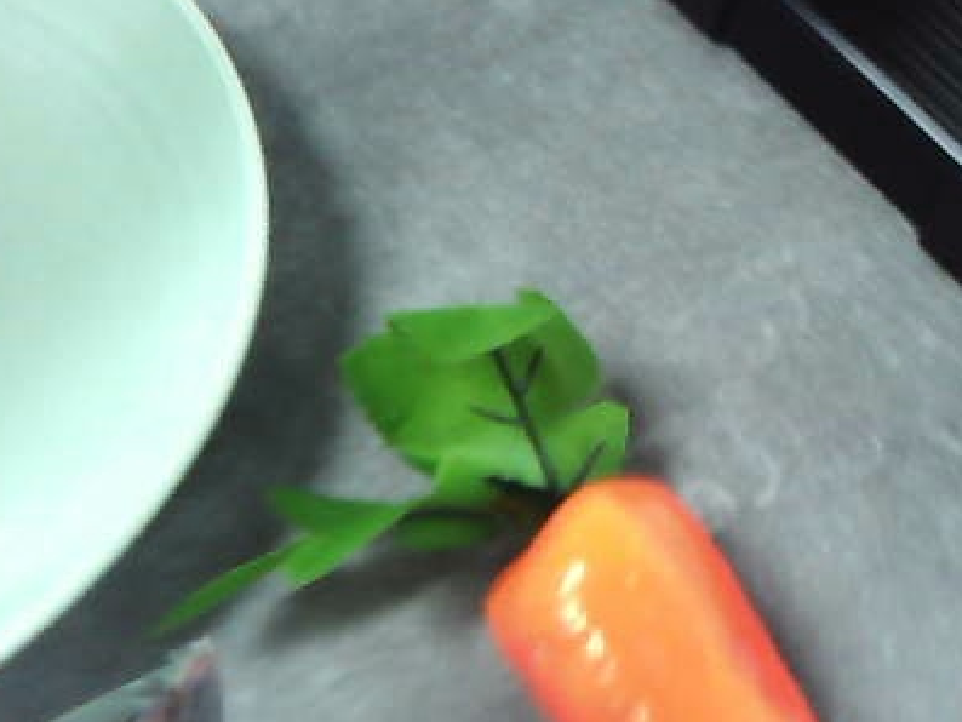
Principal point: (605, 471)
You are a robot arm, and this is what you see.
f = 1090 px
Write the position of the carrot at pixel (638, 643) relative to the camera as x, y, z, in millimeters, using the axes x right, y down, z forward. (5, 27, 170)
